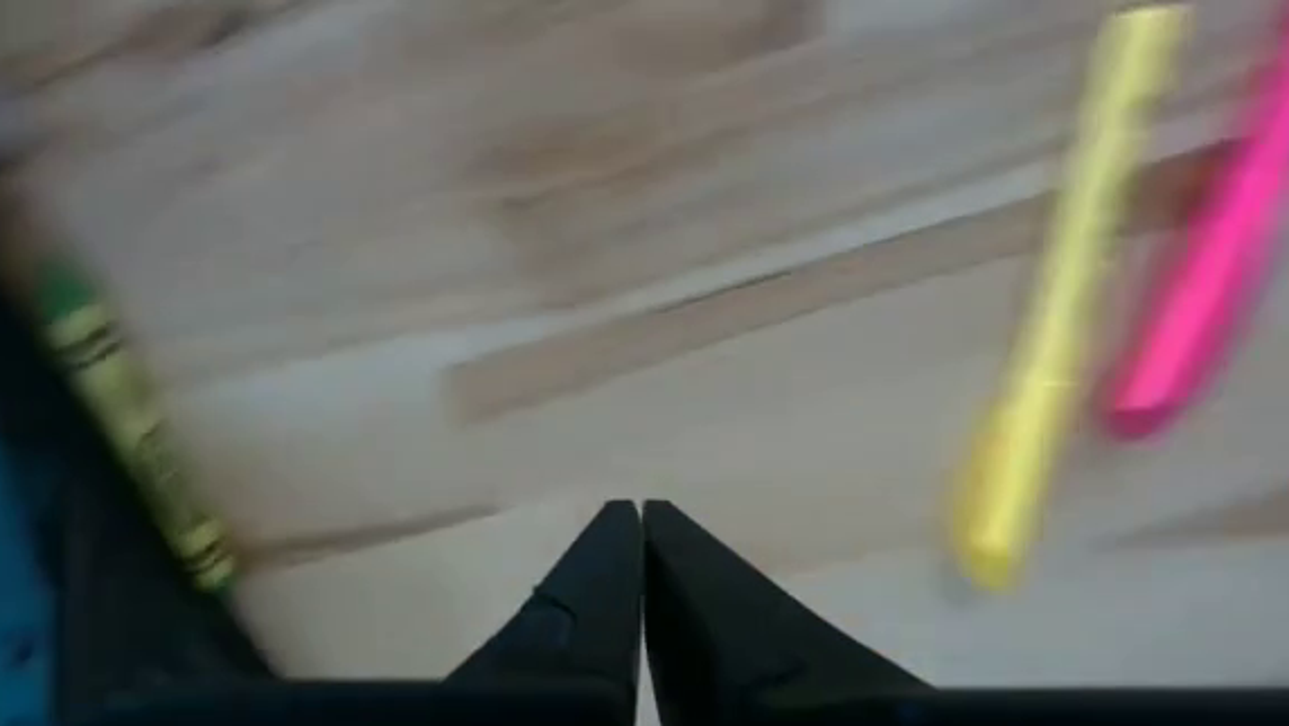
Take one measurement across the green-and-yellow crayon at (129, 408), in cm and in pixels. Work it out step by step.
True size ~ 9.1 cm
Endpoints: (41, 262), (233, 581)
Size in the image = sqrt((233 - 41)**2 + (581 - 262)**2) = 372 px
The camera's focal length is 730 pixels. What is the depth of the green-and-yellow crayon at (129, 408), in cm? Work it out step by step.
Depth = focal length * true size / size in the image = 730 * 9.1 / 372 = 17.9 cm
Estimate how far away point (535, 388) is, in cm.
17.3
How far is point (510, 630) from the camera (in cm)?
6.7
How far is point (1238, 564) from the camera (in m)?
0.205
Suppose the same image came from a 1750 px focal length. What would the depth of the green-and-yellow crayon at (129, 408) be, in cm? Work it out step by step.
Depth = focal length * true size / size in the image = 1750 * 9.1 / 372 = 42.8 cm
